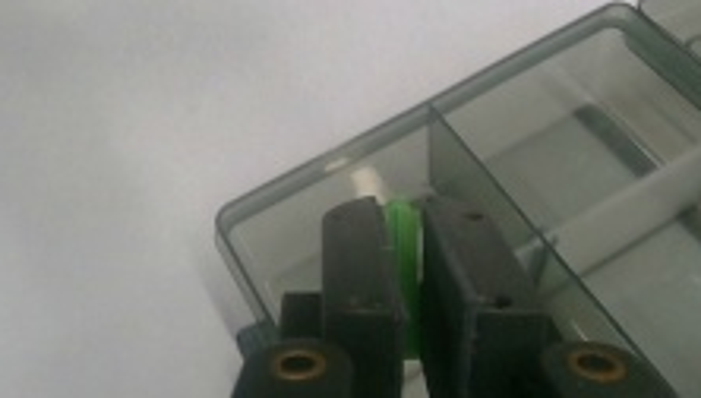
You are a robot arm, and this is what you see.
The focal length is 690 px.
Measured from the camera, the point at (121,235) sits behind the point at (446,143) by 1.5 in.
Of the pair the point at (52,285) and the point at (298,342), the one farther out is the point at (52,285).
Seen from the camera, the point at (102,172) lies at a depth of 9.2 in.
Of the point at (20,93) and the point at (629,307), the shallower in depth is the point at (629,307).
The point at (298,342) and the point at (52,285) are 6.4 in apart.
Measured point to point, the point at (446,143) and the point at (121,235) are 4.3 in apart.
